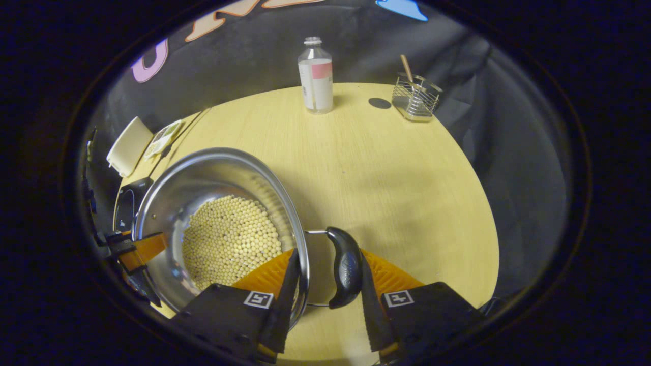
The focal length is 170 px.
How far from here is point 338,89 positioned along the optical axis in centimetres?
37.7

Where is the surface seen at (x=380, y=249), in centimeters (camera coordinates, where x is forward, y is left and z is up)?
(18.2, -6.7, -8.9)

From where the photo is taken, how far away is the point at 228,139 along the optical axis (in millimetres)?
292

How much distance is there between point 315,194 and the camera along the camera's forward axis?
22.3cm

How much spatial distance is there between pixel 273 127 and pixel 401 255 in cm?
33.6

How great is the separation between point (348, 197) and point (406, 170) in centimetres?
11.3

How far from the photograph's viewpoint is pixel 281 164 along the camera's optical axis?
25.2cm

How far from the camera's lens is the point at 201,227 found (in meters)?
0.186

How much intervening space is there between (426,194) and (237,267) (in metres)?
0.290

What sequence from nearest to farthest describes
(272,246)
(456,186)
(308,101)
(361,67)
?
(272,246) < (456,186) < (308,101) < (361,67)

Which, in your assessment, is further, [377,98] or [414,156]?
[377,98]

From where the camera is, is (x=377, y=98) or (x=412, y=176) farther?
(x=377, y=98)

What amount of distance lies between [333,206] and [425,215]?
5.38 inches

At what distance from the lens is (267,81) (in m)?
0.356

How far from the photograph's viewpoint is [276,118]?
31.4 cm

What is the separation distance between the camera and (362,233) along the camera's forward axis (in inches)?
7.65

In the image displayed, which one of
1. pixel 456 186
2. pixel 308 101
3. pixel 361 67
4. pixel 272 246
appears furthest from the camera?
pixel 361 67

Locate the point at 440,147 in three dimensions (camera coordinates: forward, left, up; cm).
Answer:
(26.8, -23.5, 9.5)

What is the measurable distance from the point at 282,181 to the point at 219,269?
17.6 cm

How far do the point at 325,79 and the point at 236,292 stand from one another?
0.344 m

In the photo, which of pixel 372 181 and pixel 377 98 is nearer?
pixel 372 181

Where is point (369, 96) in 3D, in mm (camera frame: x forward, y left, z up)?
(357, -113, 272)

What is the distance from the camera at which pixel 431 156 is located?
0.836 ft
